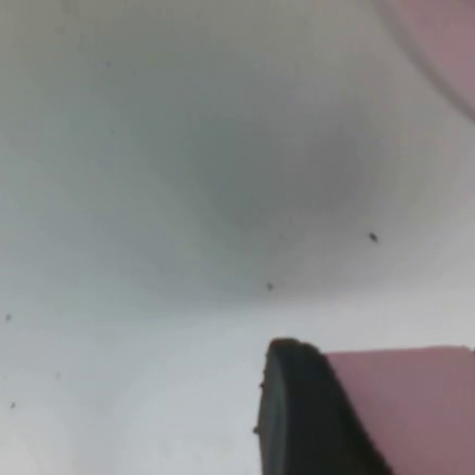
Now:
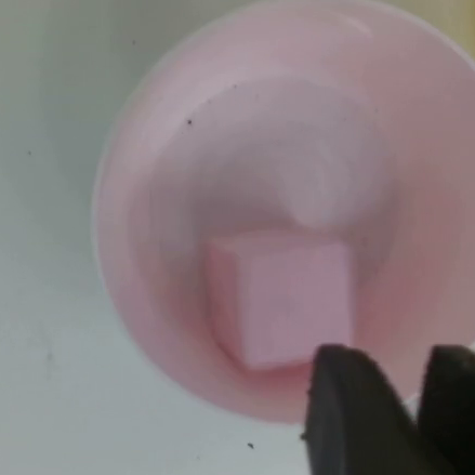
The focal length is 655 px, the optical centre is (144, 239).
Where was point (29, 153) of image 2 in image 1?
out of view
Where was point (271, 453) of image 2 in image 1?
[436, 225]
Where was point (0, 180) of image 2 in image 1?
out of view
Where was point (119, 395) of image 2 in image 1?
[222, 57]
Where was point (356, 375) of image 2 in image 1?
on the gripper
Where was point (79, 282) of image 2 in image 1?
out of view
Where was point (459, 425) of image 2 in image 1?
on the gripper
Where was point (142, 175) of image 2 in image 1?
out of view
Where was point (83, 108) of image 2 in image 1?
out of view
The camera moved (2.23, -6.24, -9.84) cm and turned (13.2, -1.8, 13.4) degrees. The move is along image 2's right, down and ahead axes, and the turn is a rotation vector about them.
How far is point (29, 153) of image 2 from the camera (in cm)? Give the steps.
In image 1: out of view, so can't triangulate
Estimated depth ≈ 21.5 cm
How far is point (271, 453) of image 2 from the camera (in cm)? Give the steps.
In image 1: (436, 225)
Lens distortion: small
With the camera's turn undone = (436, 225) rotated by (-13.2, 1.8, -13.4) degrees = (470, 305)
Shift in x = 470 − 271 = 199 px
Pixels from centre = 470 − 144 = 326 px
Depth = (focal length × move right − pixels from centre × move ahead) / shift = (655 × 2.23 − 326 × (-9.84)) / 199 = (1460.65 − (-3207.84)) / 199 = 4668.49 / 199 = 23.5 cm
